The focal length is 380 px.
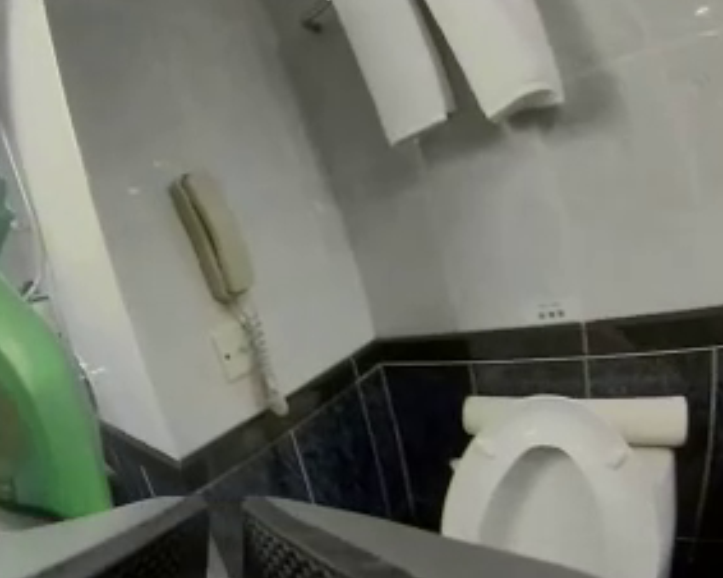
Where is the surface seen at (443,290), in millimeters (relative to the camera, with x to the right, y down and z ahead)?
(174, 3, 852)

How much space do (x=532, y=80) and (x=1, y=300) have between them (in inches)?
26.67

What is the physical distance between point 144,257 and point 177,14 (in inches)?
21.17

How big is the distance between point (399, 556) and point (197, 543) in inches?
2.29

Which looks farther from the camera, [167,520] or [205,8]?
[205,8]

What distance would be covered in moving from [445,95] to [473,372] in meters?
0.55

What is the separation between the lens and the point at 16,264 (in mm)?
701

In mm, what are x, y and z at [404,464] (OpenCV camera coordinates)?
(133, 468, 1028)

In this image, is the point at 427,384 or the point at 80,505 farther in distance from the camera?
the point at 427,384

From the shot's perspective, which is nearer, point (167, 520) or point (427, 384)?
point (167, 520)

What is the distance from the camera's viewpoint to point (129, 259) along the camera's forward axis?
0.50 meters

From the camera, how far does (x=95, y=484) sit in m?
0.13

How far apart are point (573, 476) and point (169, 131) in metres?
0.86

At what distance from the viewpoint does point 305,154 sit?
87.2cm

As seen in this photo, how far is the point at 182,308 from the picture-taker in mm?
563

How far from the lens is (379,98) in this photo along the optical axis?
709 millimetres

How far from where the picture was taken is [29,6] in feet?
1.46

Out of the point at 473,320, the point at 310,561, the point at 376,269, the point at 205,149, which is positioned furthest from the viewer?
the point at 376,269

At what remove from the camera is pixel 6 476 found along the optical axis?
0.11 m

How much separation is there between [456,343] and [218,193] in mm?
581

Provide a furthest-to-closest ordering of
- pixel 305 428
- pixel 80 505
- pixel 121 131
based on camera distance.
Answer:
pixel 305 428 > pixel 121 131 > pixel 80 505

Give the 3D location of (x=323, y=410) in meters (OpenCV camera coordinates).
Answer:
(-0.072, 0.253, 0.793)

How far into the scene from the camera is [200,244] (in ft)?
1.90
